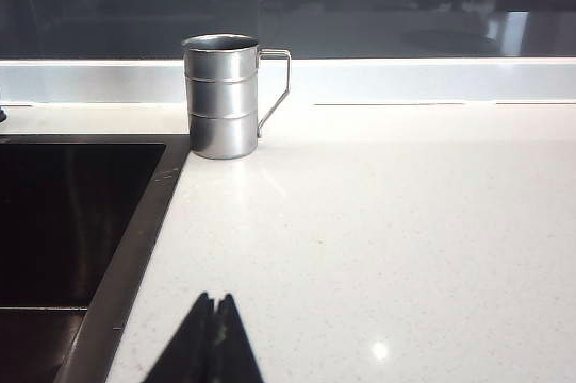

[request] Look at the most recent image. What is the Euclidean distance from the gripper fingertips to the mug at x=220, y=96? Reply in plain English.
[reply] 34.9 cm, roughly.
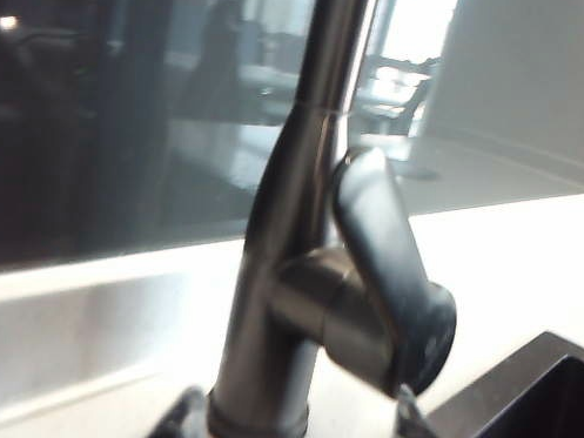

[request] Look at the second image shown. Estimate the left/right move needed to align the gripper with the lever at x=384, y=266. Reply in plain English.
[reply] 1.8 cm to the right, approximately.
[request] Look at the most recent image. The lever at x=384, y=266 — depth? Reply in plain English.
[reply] It's about 15.0 cm away.
